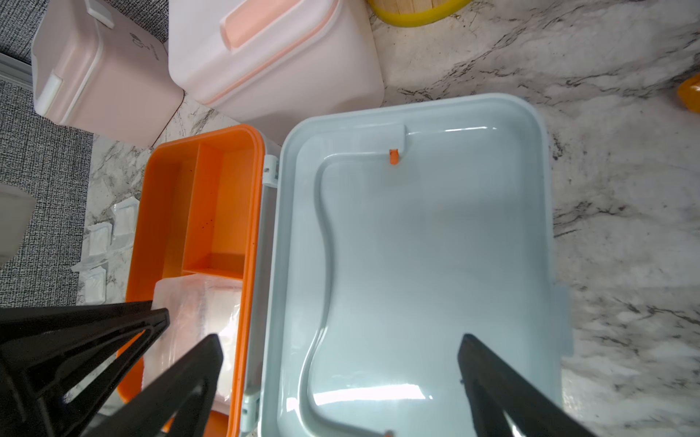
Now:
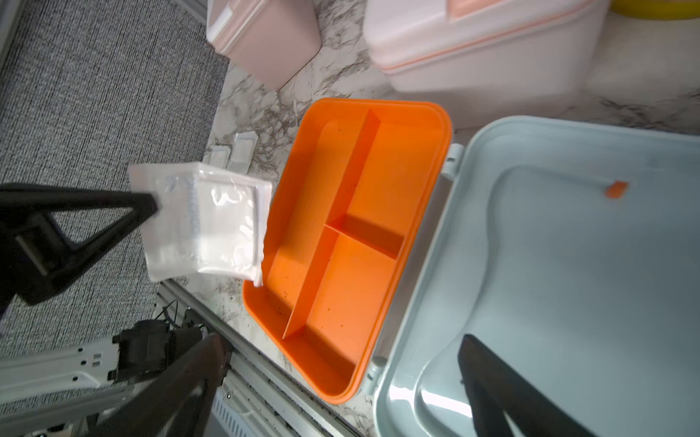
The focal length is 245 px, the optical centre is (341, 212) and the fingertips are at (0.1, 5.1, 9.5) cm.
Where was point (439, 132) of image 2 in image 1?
[254, 148]
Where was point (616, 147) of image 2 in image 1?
[381, 123]
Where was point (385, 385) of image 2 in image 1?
[266, 410]
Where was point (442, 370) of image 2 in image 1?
[320, 368]
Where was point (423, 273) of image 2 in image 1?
[272, 284]
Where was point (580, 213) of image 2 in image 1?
[379, 184]
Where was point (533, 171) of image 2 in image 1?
[340, 160]
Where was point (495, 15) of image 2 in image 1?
[265, 41]
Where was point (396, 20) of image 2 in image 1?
[193, 60]
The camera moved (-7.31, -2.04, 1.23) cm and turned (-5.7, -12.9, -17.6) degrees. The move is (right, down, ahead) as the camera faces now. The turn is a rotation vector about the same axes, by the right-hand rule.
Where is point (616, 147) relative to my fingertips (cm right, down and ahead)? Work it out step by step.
Match in image 1: (381, 123)
Lens distortion: small
Without the rotation = (381, 123) rotated by (5.7, 12.9, 17.6) degrees = (476, 114)
Parallax in x = 476 - 616 = -140 px
Pixels from centre = 476 - 341 = 135 px
Depth = (focal length * move right - pixels from centre * move ahead) / parallax = (245 * (-7.31) - 135 * 1.23) / (-140) = (-1790.95 - 166.05) / (-140) = -1957 / (-140) = 14.0 cm
Right of the camera ≈ 15.8 cm
Down from the camera ≈ -3.5 cm
From the fingertips = (right, down, depth) - fingertips = (15.8, -3.5, 14.0) - (0.1, 5.1, 9.5) = (15.7, -8.6, 4.5) cm
Between the fingers? no
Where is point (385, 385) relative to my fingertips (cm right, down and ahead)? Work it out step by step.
Match in image 1: (266, 410)
Lens distortion: small
Without the rotation = (266, 410) rotated by (5.7, 12.9, 17.6) degrees = (280, 343)
Parallax in x = 280 - 385 = -105 px
Pixels from centre = 280 - 341 = -61 px
Depth = (focal length * move right - pixels from centre * move ahead) / parallax = (245 * (-7.31) - (-61) * 1.23) / (-105) = (-1790.95 - (-75.03)) / (-105) = -1715.92 / (-105) = 16.3 cm
Right of the camera ≈ 3.0 cm
Down from the camera ≈ 10.7 cm
From the fingertips = (right, down, depth) - fingertips = (3.0, 10.7, 16.3) - (0.1, 5.1, 9.5) = (2.9, 5.6, 6.8) cm
Between the fingers? no
